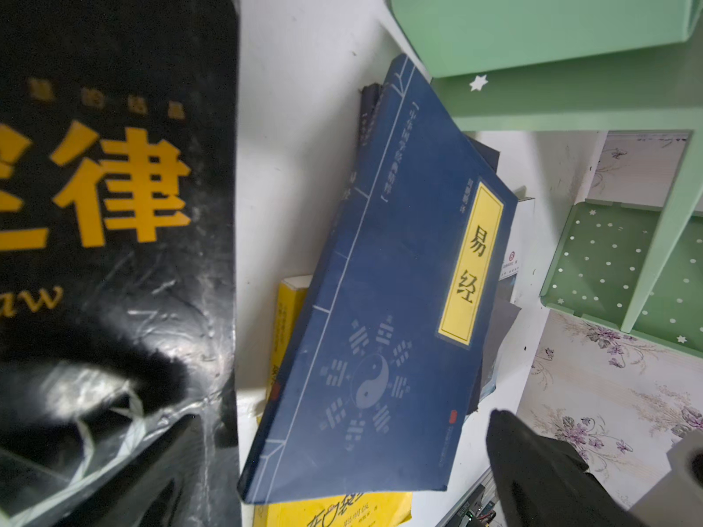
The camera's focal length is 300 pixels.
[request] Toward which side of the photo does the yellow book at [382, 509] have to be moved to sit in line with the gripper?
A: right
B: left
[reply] B
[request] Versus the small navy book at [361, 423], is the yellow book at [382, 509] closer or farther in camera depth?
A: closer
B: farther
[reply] B
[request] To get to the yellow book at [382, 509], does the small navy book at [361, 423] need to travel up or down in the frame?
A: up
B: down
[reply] B
